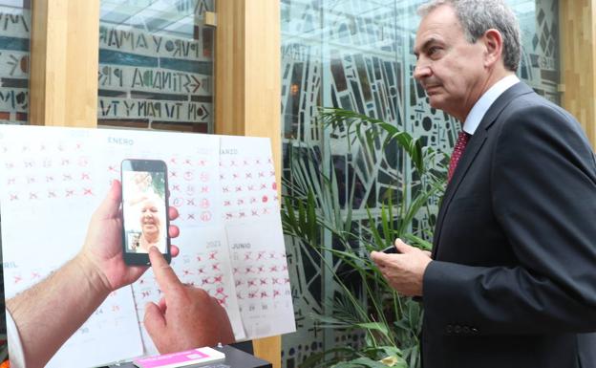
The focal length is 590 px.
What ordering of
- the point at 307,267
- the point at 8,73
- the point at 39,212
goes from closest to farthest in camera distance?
the point at 39,212
the point at 8,73
the point at 307,267

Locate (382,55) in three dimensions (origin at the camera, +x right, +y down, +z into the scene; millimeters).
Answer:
(482, -729, 3389)

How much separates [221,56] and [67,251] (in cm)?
144

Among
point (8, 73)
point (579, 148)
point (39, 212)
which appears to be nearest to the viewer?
point (579, 148)

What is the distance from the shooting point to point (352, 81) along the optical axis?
10.6 feet

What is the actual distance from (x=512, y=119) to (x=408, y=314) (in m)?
1.79

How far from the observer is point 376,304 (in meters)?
3.12

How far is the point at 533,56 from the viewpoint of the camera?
4340 millimetres

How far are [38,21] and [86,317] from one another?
1.22m

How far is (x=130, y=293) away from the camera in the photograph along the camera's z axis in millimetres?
1597

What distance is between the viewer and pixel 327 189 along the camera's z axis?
3068 millimetres

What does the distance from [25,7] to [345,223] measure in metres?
1.78

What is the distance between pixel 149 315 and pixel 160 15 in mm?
1478

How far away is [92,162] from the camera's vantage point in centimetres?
160

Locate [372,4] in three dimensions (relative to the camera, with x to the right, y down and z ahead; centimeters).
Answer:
(43, -102, 338)

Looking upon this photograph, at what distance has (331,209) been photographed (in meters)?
3.08

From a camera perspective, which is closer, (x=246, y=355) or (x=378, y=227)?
(x=246, y=355)

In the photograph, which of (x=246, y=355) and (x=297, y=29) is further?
(x=297, y=29)

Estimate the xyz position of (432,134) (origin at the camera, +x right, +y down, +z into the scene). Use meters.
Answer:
(0.82, -0.31, 3.66)

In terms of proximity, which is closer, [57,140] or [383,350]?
[57,140]

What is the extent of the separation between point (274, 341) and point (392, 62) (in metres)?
1.73

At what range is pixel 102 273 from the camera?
1.56 meters

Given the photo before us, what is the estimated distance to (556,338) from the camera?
128 cm
